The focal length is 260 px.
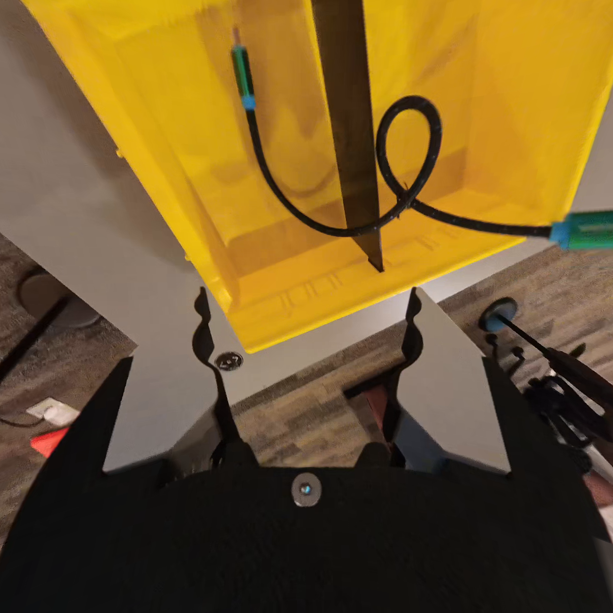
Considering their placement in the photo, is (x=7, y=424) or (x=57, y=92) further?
(x=7, y=424)

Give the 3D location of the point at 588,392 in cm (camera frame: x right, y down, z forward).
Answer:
(137.4, 41.9, 126.8)

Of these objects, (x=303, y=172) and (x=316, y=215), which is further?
(x=316, y=215)

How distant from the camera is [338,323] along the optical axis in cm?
35.3

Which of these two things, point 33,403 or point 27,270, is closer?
point 27,270

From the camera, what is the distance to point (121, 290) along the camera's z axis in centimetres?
25.6

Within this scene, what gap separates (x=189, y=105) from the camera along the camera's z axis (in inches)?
7.61

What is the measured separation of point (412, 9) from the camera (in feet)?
0.64

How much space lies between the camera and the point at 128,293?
0.26m

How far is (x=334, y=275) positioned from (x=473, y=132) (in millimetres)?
191

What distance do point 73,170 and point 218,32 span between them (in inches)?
5.61

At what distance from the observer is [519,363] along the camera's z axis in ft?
6.00

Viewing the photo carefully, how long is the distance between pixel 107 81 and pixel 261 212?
12.7 cm

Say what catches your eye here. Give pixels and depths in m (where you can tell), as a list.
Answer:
- black HDMI cable (396,129)
- divider (348,129): 0.191 m
- yellow bin (148,112): 0.186 m
- blue collar (249,103): 0.188 m

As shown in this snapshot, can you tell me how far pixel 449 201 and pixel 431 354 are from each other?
0.25 m

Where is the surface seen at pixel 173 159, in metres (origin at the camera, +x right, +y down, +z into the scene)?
(-0.102, -0.113, 0.204)

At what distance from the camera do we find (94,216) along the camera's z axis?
8.58 inches

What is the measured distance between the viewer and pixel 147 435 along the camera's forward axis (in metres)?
0.06
